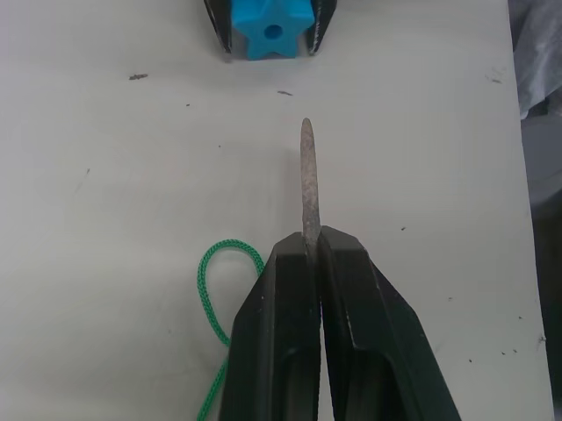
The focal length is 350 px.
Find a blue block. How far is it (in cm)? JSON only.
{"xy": [272, 24], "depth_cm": 13.4}
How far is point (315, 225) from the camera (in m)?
0.094
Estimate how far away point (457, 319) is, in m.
0.112
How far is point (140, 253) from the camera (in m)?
0.117
